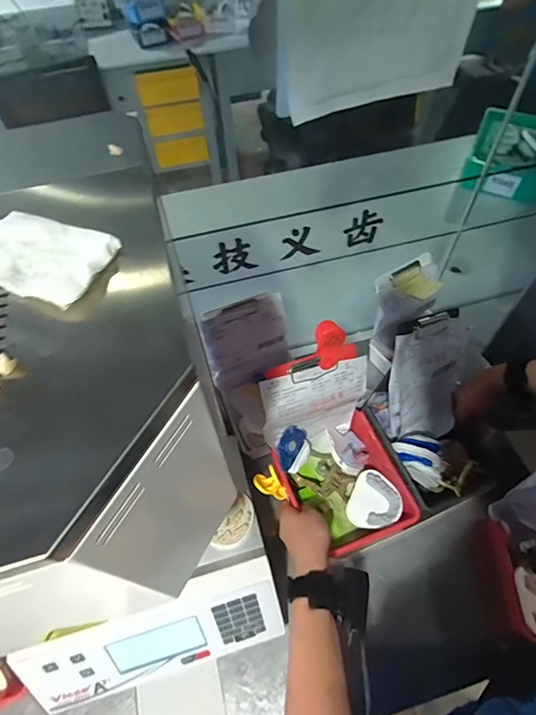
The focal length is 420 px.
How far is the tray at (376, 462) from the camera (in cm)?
60.4
